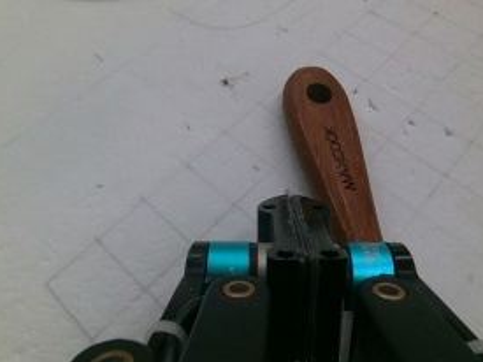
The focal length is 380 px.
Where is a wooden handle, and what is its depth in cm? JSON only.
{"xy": [322, 122], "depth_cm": 13.4}
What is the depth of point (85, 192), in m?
0.133
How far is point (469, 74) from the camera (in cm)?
16.0
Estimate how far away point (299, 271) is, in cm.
7.4
